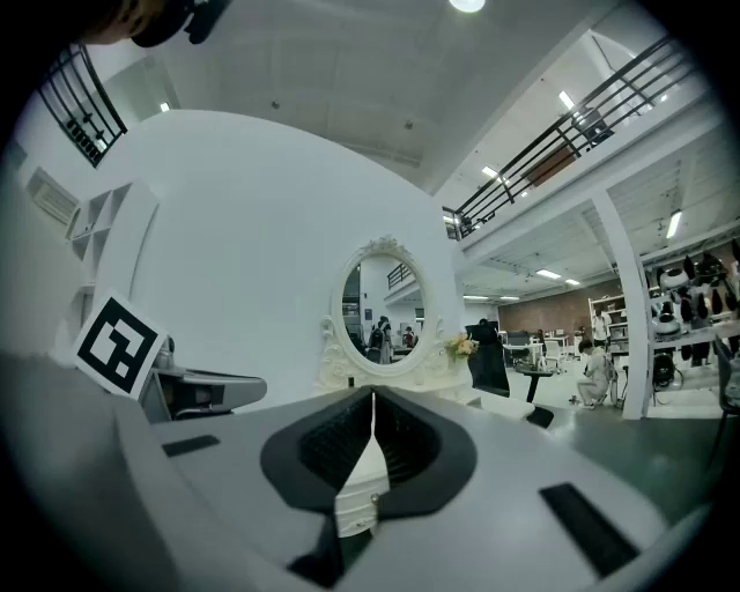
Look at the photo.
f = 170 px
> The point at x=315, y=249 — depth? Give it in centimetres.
79.0
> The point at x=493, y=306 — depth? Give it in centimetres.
531.9
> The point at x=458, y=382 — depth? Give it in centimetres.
76.0
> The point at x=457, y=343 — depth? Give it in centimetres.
87.3
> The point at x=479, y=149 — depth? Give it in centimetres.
295.8
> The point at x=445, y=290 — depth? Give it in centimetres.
99.1
